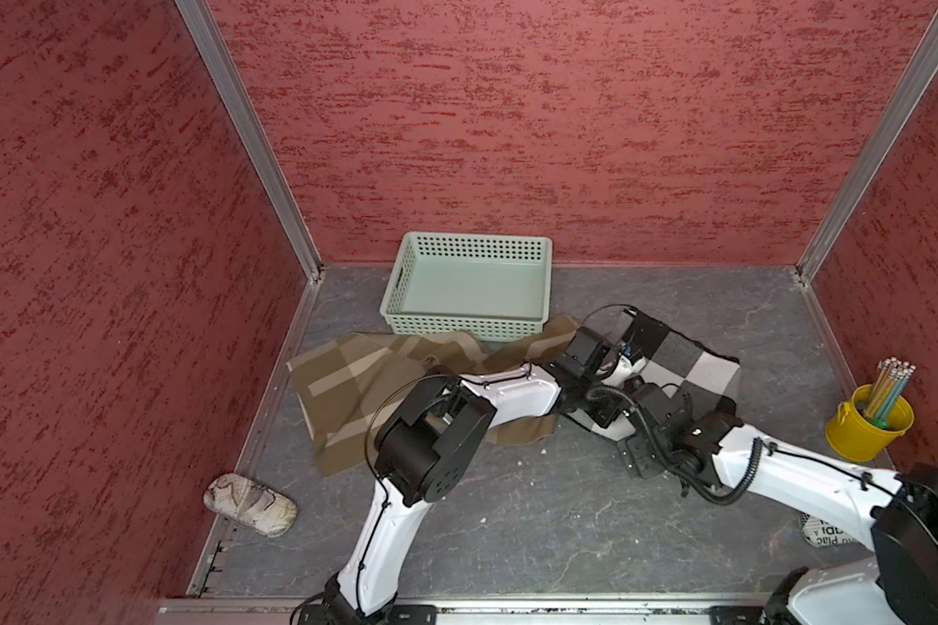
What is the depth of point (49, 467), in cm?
59.6
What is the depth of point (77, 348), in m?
0.630
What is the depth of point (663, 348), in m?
1.075
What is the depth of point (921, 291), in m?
0.912
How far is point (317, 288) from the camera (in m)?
1.229
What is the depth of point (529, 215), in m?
1.147
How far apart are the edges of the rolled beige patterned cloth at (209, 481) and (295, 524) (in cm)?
16.9
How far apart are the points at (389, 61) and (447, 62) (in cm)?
10.0
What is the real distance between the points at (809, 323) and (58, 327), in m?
1.283
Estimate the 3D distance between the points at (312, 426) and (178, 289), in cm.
32.6
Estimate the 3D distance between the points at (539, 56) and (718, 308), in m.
0.649
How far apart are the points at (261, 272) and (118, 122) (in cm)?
40.1
